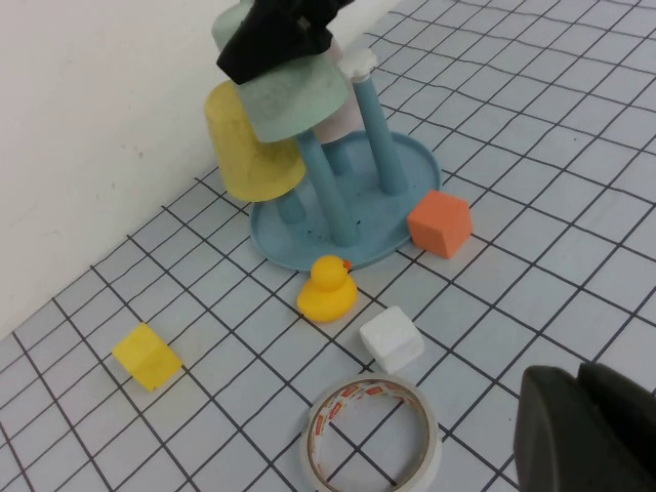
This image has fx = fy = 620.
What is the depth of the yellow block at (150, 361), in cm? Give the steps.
Actual size ≈ 4.8 cm
Opposite edges: (127, 337), (167, 379)
Apparent size = √((167 - 127)² + (379 - 337)²) = 58 px
Depth = focal length × actual size / apparent size = 620 × 4.8 / 58 = 51.3 cm
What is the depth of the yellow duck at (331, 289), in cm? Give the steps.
Actual size ≈ 5.2 cm
Opposite edges: (316, 321), (344, 262)
Apparent size = √((344 - 316)² + (321 - 262)²) = 65 px
Depth = focal length × actual size / apparent size = 620 × 5.2 / 65 = 49.6 cm
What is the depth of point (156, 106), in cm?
64.3
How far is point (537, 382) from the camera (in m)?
0.106
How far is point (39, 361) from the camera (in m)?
0.582
